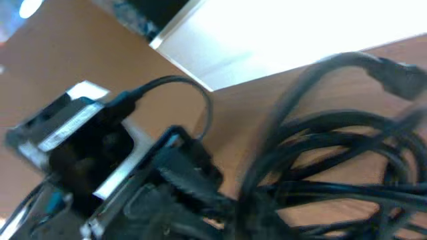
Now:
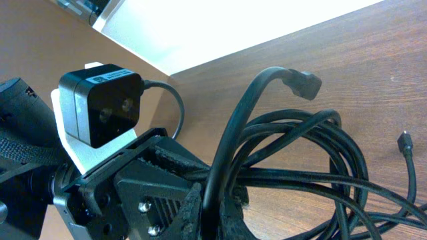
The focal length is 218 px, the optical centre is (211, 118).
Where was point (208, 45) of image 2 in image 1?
[254, 65]
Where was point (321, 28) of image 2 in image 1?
[372, 53]
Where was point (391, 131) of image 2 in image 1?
out of view
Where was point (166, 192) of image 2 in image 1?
moved
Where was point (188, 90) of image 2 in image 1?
[230, 106]
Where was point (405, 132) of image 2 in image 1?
out of view
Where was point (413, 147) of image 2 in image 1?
out of view
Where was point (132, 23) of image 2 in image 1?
[186, 42]
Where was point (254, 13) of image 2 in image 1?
[303, 37]
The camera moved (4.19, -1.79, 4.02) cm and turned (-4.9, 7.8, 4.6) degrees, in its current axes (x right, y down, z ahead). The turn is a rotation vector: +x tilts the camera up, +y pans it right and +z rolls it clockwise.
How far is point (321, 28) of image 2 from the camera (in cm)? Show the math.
Same point in image 1: (372, 53)
Lens distortion: small
Corrected for the turn = (372, 53) rotated by (4.9, -7.8, -4.6) degrees = (328, 28)
Disparity in x = 328 − 321 = 7 px, too small to triangulate
Depth ≈ 54.2 cm
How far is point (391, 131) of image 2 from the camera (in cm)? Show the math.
Same point in image 1: out of view, so can't triangulate
Depth ≈ 35.3 cm
